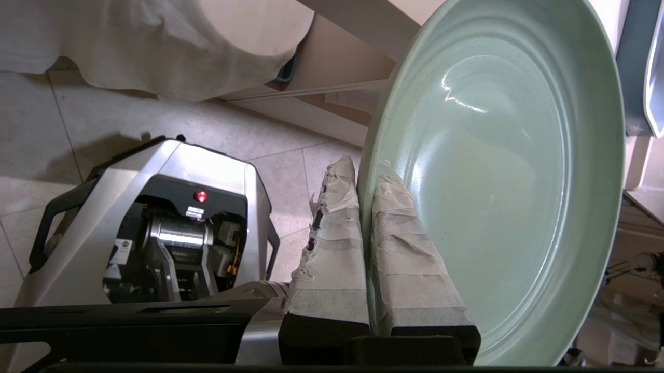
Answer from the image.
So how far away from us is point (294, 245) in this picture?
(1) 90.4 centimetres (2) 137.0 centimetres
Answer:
2
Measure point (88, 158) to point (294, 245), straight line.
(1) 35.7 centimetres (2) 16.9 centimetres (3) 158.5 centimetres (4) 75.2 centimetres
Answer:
4
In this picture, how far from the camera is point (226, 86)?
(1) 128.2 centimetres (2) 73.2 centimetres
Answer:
2
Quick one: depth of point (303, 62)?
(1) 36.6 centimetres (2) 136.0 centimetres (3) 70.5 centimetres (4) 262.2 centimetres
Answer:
3
